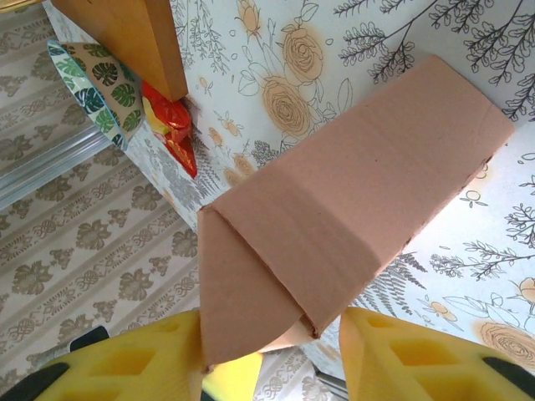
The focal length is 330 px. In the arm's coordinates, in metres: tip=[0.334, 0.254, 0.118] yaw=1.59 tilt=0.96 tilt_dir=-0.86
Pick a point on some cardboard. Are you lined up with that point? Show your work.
Cardboard: pixel (294, 241)
Spot straight below the gripper: (459, 138)
Offset right in the picture ≈ -0.009 m
Offset up in the picture ≈ 0.019 m (as if seen from straight overhead; perspective puts the point's pixel below the landing spot)
Picture right, in the arm's axes = (cos(yaw), sin(yaw)) = (cos(1.59), sin(1.59)) = (-0.019, 1.000)
Picture up, in the arm's axes = (-sin(yaw), cos(yaw)) = (-1.000, -0.019)
Move = offset right × picture right + offset up × picture up = -0.009 × (-0.019, 1.000) + 0.019 × (-1.000, -0.019) = (-0.019, -0.009) m
Goal = tip + move = (0.334, 0.254) + (-0.019, -0.009) = (0.315, 0.245) m
Distance to move = √((-0.019)² + (-0.009)²) = 0.021 m
Lined up (within 0.02 m)? 0.021 ≥ 0.02, so no
